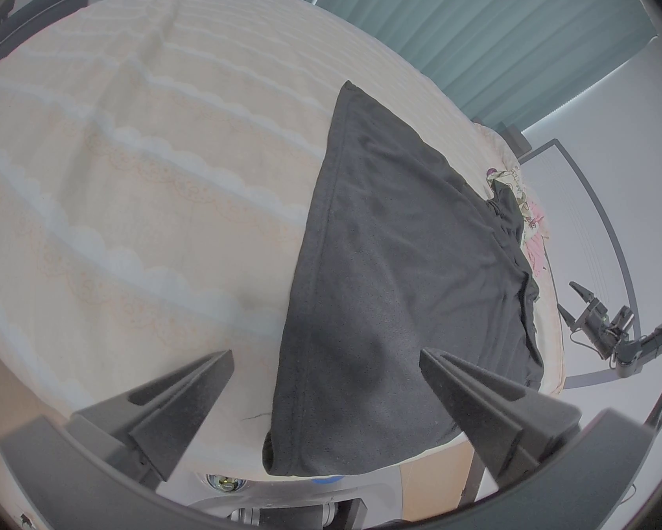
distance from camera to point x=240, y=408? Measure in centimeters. 8.8
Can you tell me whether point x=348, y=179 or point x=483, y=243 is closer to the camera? point x=348, y=179
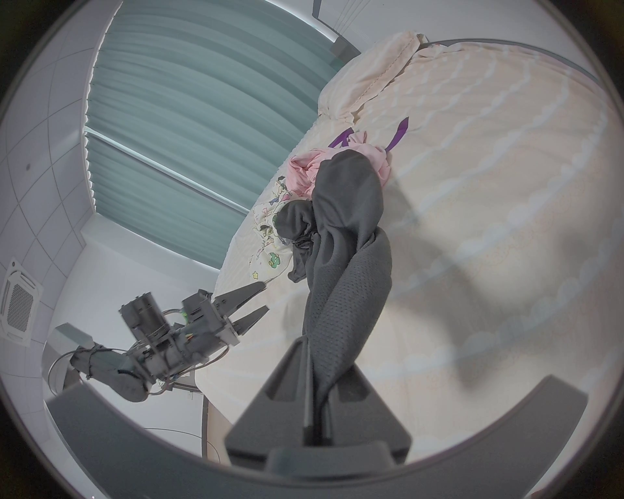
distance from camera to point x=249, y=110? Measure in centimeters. 109.8
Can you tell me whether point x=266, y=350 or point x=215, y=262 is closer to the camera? point x=266, y=350
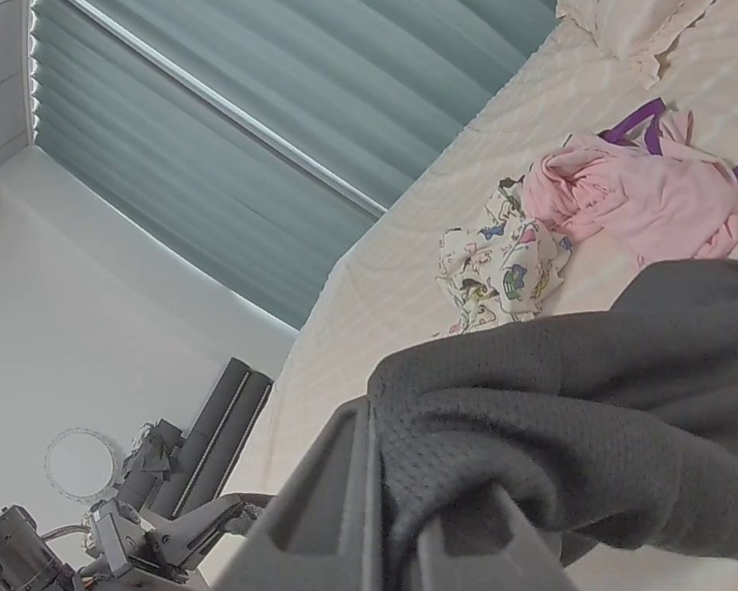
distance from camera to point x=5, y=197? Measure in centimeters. 250.8
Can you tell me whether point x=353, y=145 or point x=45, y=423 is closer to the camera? point x=353, y=145
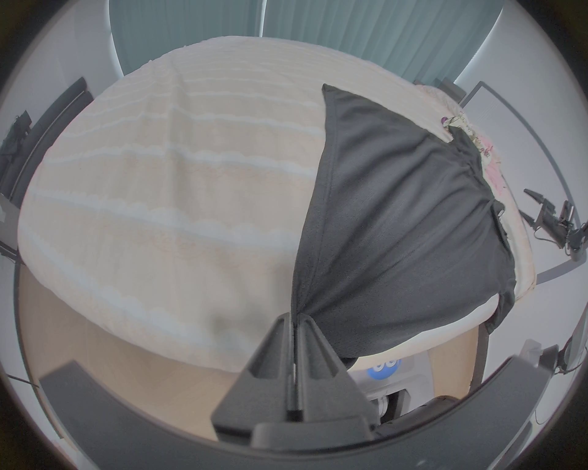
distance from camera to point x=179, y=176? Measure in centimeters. 12.5
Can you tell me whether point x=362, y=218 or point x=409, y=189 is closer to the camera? point x=362, y=218
